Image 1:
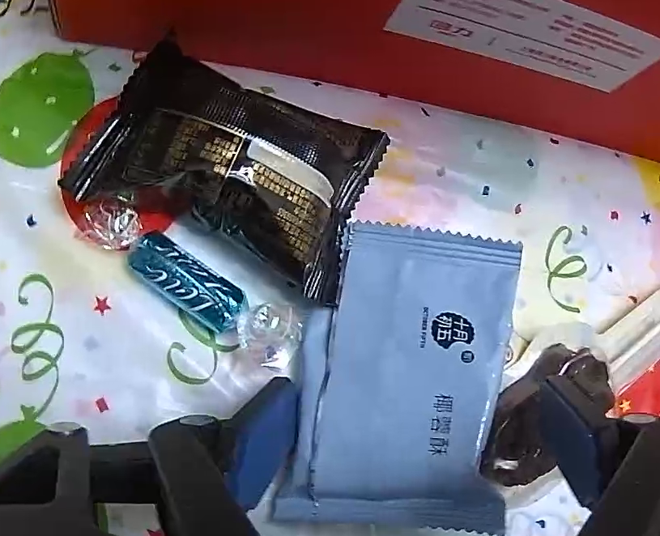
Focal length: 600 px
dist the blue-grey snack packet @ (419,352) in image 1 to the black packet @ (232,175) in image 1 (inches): 3
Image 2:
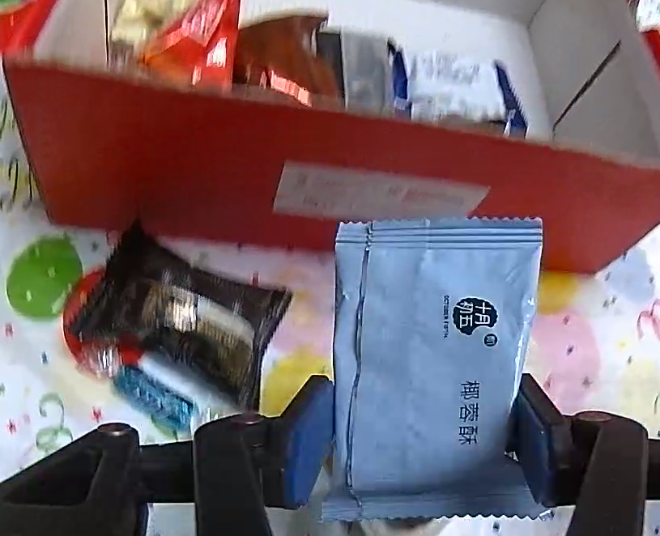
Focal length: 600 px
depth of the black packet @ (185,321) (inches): 9
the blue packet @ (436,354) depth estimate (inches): 6
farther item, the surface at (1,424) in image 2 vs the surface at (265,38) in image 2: surface at (265,38) in image 2
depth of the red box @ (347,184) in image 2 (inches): 9
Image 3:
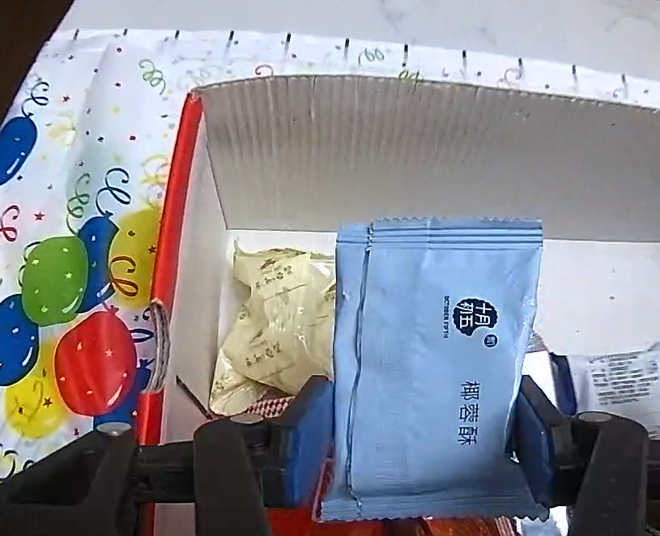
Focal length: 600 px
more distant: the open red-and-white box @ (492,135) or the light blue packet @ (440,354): open red-and-white box
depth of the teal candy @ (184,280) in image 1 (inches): 6
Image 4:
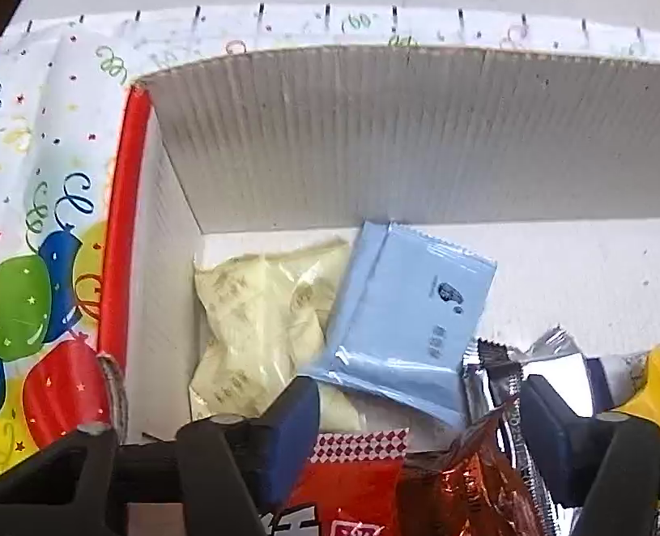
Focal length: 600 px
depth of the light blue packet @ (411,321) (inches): 9
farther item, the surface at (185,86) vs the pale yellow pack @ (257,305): pale yellow pack @ (257,305)
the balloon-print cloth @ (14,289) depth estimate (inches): 10
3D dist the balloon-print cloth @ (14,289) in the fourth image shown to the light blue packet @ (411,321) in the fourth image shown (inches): 7
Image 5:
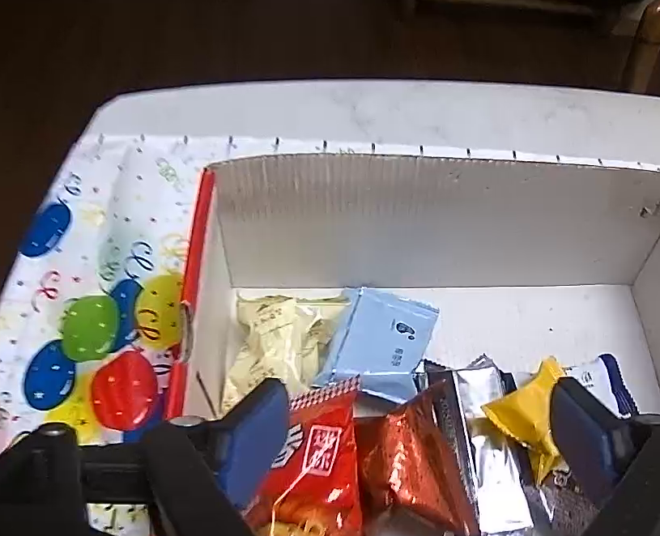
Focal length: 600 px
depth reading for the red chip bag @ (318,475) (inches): 10
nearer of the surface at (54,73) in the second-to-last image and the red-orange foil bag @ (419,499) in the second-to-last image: red-orange foil bag @ (419,499) in the second-to-last image
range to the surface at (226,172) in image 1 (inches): 6
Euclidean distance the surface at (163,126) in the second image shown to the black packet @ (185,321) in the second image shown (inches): 3
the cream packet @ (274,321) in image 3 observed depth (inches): 10
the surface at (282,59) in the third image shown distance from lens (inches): 15
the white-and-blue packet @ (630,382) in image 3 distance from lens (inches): 10
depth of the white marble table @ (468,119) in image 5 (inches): 20
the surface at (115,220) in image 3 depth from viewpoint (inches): 12
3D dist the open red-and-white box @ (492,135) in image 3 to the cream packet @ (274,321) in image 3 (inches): 5
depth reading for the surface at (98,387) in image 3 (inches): 11
